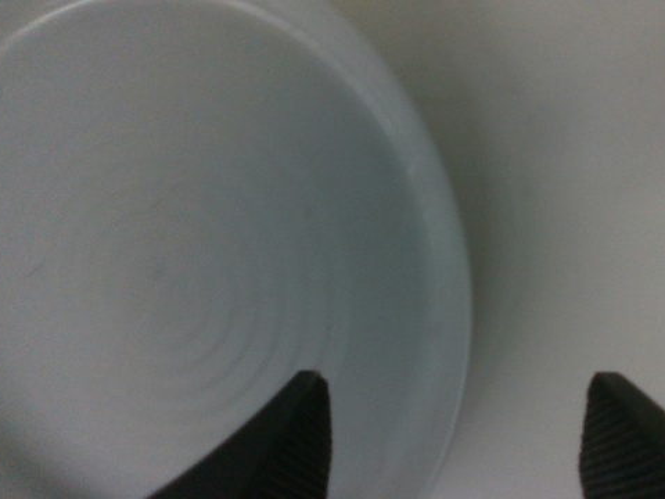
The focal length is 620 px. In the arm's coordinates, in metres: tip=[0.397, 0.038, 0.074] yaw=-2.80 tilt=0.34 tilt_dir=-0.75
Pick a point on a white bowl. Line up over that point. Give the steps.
White bowl: at (220, 237)
Going straight down, the gripper lands at: (475, 358)
Offset right in the image: about -0.072 m
Offset up in the image: about 0.034 m
Image right, in the arm's axes = (cos(yaw), sin(yaw)) = (cos(-2.80), sin(-2.80)) = (-0.942, -0.335)
Image up, in the arm's axes = (-sin(yaw), cos(yaw)) = (0.335, -0.942)
Move = offset right * image right + offset up * image up = -0.072 * (-0.942, -0.335) + 0.034 * (0.335, -0.942) = (0.079, -0.008) m
Target = tip + move = (0.397, 0.038) + (0.079, -0.008) = (0.476, 0.030) m
Length of the move = sqrt(0.079^2 + (-0.008)^2) = 0.079 m
Already lined up (within 0.02 m)? 0.079 >= 0.02, so no
